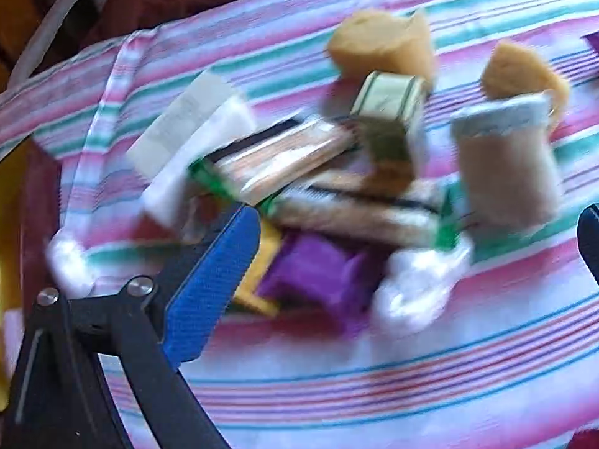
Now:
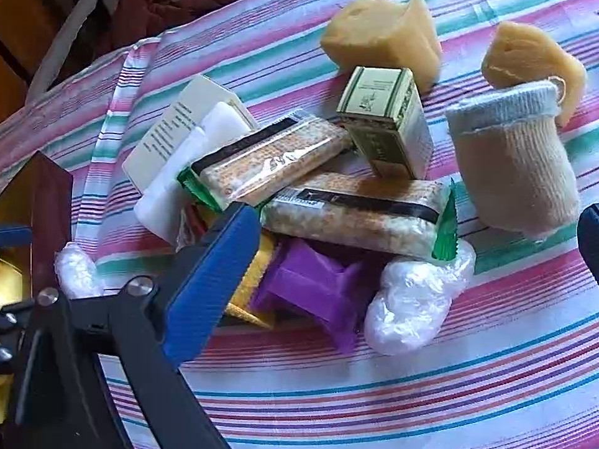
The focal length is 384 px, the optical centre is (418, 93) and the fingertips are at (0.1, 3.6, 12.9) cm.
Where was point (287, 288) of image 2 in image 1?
[294, 276]
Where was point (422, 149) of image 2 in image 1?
[422, 151]
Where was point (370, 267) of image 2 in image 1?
[374, 256]
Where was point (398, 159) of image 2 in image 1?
[402, 159]
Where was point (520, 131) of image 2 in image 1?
[515, 138]
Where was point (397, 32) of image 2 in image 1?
[402, 43]
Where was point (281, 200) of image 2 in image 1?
[290, 193]
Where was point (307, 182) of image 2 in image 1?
[314, 178]
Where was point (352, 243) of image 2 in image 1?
[358, 234]
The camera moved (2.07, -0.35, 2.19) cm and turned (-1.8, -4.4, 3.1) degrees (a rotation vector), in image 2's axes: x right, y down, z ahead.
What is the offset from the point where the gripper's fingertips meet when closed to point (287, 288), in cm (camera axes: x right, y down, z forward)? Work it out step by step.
In image 1: (294, 276)
Lens distortion: too large to triangulate
Estimated depth ~ 16.8 cm
Right of the camera ~ -6.6 cm
Down from the camera ~ 9.9 cm
Offset = (right, down, depth) - fingertips = (-6.6, 9.9, 16.8) - (0.1, 3.6, 12.9) = (-6.7, 6.3, 3.9) cm
Between the fingers? no
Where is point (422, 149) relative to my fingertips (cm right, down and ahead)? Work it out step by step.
In image 1: (422, 151)
Lens distortion: small
With the camera's turn undone = (422, 151) rotated by (1.8, 4.4, -3.1) degrees = (454, 138)
Disparity in x = 454 - 422 = 32 px
Pixels from centre = 454 - 418 = 36 px
Depth = (focal length * move right - pixels from centre * move ahead) / disparity = (384 * 2.07 - 36 * 2.19) / 32 = (794.88 - 78.84) / 32 = 716.04 / 32 = 22.4 cm
Right of the camera = (x - centre x) * depth / focal length = (422 - 418) * 22.4 / 384 = 0.2 cm
Down from the camera = (y - centre y) * depth / focal length = (149 - 93) * 22.4 / 384 = 3.3 cm
Offset = (right, down, depth) - fingertips = (0.2, 3.3, 22.4) - (0.1, 3.6, 12.9) = (0.1, -0.3, 9.5) cm
Between the fingers? no
